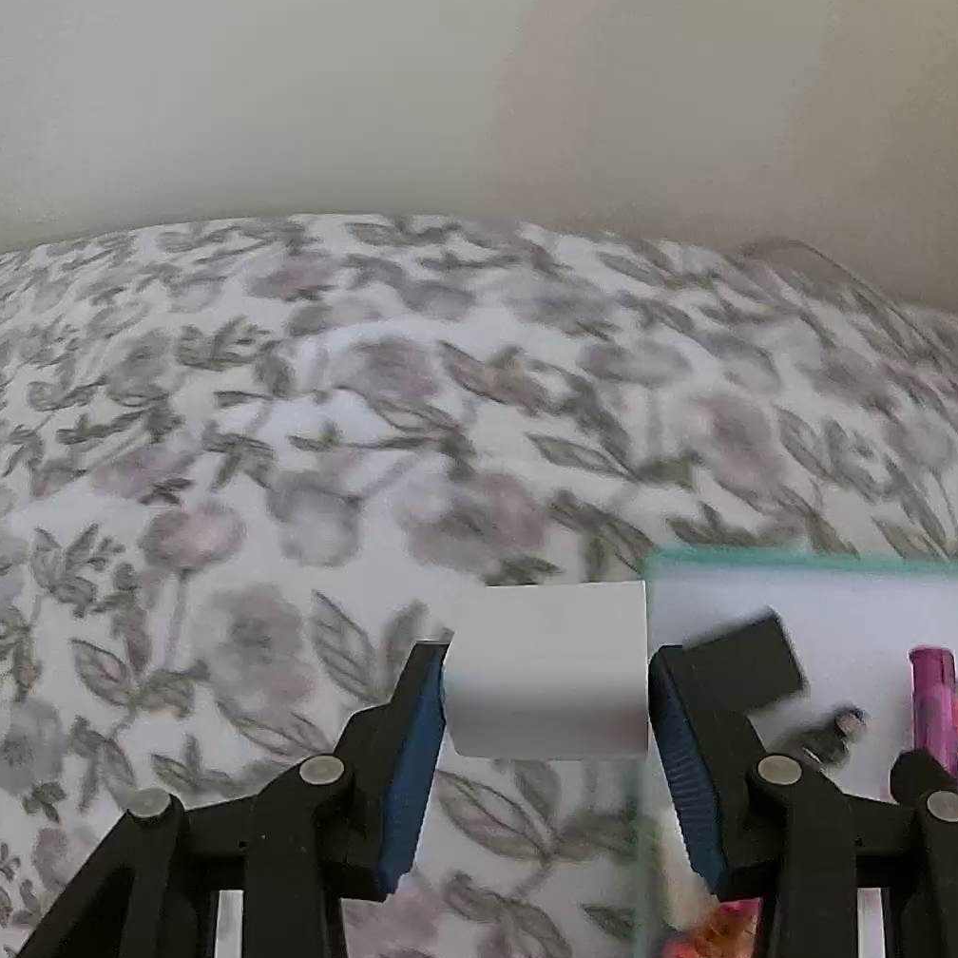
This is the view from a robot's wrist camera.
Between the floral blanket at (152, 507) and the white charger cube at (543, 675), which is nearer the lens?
the white charger cube
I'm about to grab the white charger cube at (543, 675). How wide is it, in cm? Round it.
4 cm
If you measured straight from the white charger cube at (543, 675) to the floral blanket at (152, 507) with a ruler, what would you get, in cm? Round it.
30 cm
